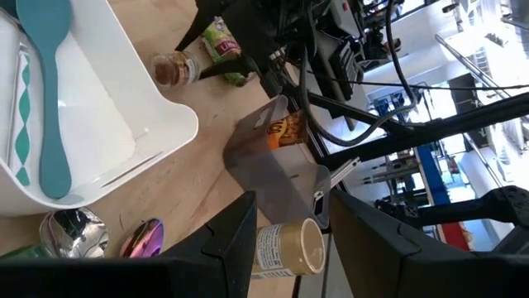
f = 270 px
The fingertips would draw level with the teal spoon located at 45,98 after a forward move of 10.8 centimetres.
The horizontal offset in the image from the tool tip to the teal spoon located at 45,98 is 18.0 centimetres to the left.
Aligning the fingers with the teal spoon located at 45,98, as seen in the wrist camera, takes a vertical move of 2.4 centimetres up.
